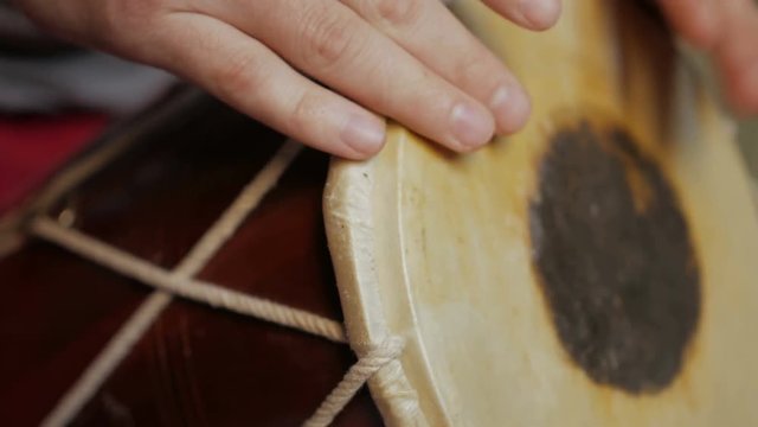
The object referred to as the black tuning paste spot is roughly 0.088 m long.
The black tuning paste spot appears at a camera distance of 0.536 m.
